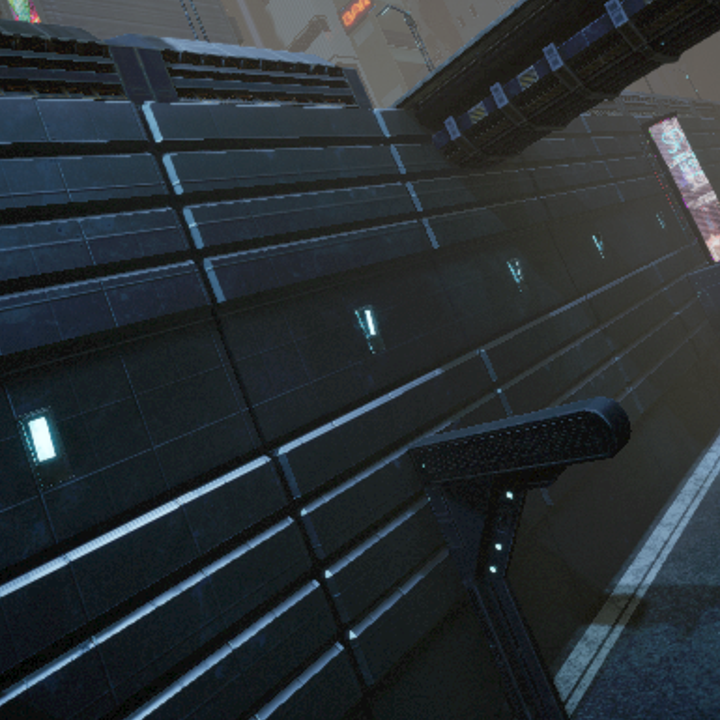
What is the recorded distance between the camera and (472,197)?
15032 mm

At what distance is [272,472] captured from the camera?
8925mm

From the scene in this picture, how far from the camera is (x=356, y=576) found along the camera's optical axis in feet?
31.1

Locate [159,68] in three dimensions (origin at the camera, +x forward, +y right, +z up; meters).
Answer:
(9.99, -3.60, 5.25)

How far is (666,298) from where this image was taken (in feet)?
71.2

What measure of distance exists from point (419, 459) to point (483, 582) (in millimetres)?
2299

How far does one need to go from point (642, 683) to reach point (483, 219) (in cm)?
987

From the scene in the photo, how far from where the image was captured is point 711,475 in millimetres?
18142

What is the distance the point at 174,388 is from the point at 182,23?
23249 mm

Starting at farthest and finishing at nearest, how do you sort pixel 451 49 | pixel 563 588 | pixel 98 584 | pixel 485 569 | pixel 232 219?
pixel 451 49, pixel 563 588, pixel 485 569, pixel 232 219, pixel 98 584

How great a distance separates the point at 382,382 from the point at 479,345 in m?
3.74

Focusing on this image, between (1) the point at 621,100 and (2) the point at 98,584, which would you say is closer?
(2) the point at 98,584

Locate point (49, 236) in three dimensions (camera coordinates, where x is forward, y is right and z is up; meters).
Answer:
(7.49, -4.13, 1.65)

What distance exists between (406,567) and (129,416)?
515cm

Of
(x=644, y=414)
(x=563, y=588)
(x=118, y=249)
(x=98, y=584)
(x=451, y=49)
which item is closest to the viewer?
(x=98, y=584)

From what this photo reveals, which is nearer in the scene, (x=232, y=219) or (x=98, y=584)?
(x=98, y=584)

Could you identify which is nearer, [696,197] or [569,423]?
[569,423]

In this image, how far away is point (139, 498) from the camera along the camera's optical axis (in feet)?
25.3

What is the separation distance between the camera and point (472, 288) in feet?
46.7

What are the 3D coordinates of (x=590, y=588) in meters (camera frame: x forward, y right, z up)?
(13.90, 4.85, -4.79)

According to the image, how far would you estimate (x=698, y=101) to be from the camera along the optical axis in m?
37.6

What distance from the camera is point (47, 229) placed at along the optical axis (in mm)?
7503

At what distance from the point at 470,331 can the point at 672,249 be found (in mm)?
15740
